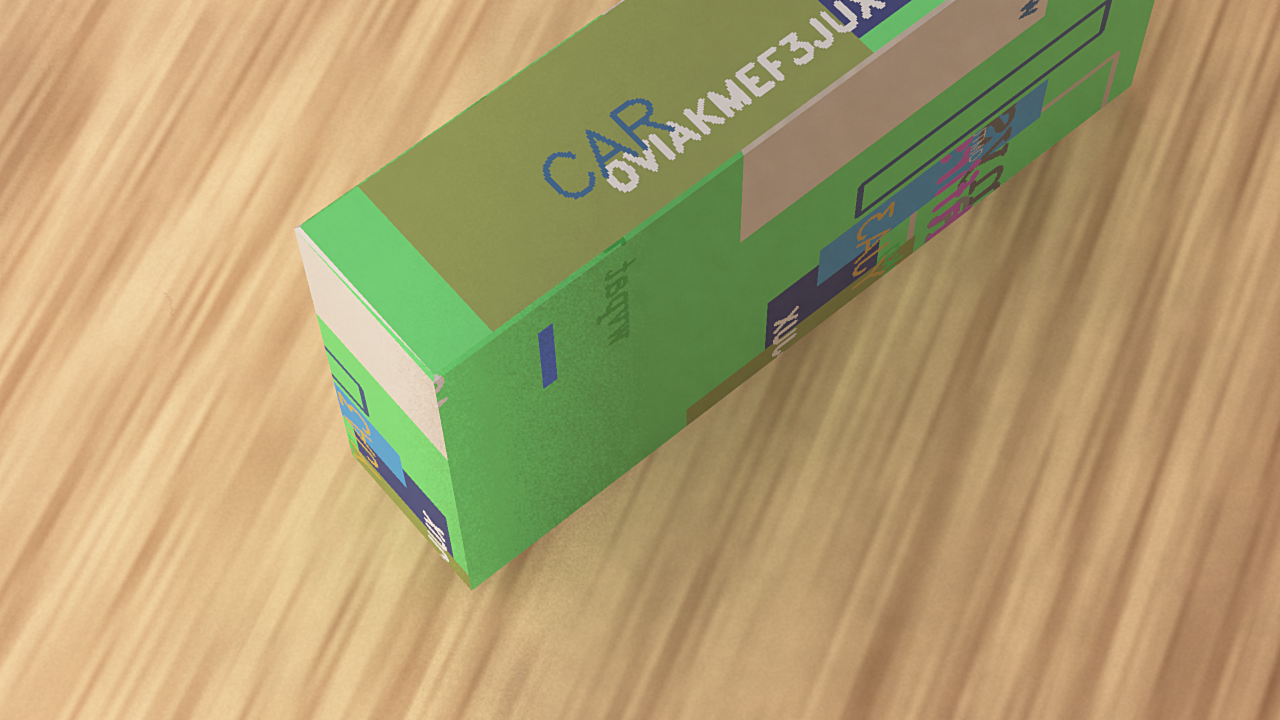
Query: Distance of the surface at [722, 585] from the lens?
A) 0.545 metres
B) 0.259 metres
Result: A
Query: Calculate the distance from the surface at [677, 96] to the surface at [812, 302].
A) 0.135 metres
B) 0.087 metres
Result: B
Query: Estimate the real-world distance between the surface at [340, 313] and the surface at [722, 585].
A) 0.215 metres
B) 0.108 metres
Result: B
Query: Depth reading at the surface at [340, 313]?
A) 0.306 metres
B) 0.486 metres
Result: B
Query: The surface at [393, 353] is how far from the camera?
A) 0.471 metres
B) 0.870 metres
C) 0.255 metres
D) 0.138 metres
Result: A
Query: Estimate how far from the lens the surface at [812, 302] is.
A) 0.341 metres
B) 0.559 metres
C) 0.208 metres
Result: B
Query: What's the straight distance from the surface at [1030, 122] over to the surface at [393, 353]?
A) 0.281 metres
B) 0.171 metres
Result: B
